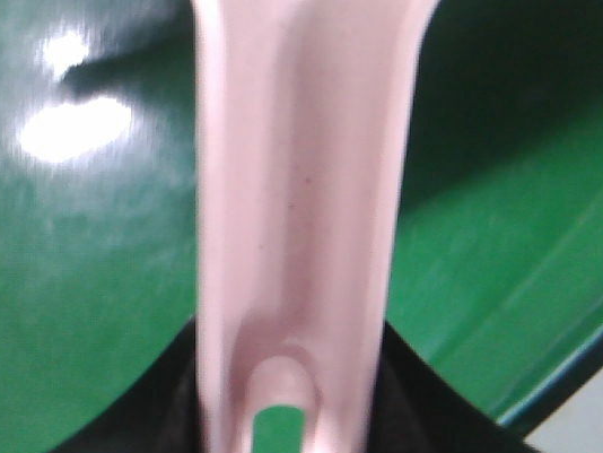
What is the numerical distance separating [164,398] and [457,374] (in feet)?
0.48

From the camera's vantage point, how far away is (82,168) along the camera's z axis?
0.15m

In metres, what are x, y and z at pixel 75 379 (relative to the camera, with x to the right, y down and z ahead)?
(-0.076, 0.051, 0.189)

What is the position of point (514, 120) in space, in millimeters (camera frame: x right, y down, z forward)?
(58, -29, 155)

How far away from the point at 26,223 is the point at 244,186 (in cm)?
8.6

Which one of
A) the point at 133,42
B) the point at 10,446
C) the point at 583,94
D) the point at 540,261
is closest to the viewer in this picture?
the point at 133,42

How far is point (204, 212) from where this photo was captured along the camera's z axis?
99 mm

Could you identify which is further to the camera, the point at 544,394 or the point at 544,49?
the point at 544,394

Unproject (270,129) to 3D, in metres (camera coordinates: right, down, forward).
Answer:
(-0.006, -0.018, 0.101)

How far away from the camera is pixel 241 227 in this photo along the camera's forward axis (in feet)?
0.33

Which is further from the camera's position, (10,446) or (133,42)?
(10,446)

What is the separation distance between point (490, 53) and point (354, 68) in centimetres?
6.4

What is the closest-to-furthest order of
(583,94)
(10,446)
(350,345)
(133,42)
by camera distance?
1. (350,345)
2. (133,42)
3. (583,94)
4. (10,446)

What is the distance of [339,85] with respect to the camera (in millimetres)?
100

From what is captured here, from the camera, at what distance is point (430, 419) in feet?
0.26

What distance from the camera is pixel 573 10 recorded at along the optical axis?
142 millimetres

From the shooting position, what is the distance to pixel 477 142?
0.16 metres

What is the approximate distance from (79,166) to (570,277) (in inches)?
6.08

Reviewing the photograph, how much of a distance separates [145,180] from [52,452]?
90 mm

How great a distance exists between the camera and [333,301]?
0.10 m

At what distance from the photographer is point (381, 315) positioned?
9.7cm

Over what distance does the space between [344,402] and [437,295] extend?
0.11 metres

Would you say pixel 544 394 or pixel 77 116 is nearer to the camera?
pixel 77 116
